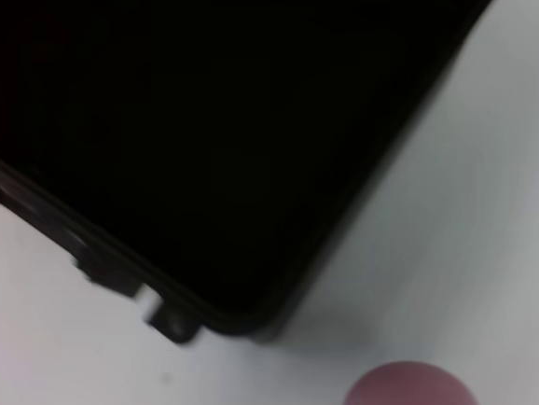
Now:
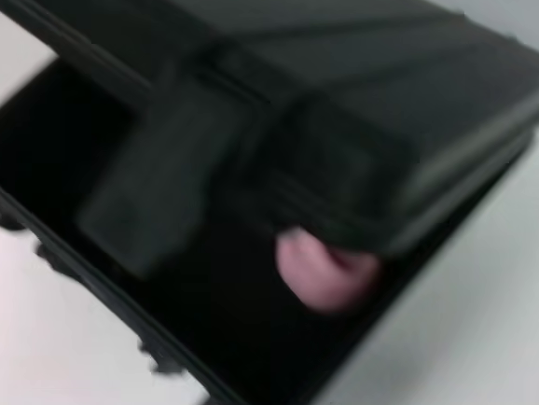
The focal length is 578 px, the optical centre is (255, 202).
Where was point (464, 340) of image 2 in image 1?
[451, 234]
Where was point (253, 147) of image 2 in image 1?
moved
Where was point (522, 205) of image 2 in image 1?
[505, 83]
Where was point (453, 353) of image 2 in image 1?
[440, 249]
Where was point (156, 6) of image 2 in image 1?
out of view
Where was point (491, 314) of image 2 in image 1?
[479, 204]
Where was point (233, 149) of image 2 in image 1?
moved
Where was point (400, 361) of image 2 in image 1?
[383, 264]
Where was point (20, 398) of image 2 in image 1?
out of view
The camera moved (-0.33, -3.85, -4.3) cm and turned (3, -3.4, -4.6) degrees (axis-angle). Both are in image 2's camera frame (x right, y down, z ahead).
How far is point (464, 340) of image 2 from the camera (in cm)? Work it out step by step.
Same point in image 1: (451, 234)
Lens distortion: small
Corrected for the turn = (451, 234) rotated by (-3, 3.4, 4.6) degrees = (487, 283)
Disparity in y = 283 - 340 = -57 px
Pixels from centre = 283 - 202 = 81 px
Depth = (focal length * move down - pixels from centre * move ahead) / disparity = (578 * (-3.85) - 81 * (-4.3)) / (-57) = (-2225.3 - (-348.3)) / (-57) = -1877 / (-57) = 32.9 cm
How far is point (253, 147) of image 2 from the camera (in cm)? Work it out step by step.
Same point in image 1: it moved, so can't triangulate
Depth by eye ~ 13.0 cm
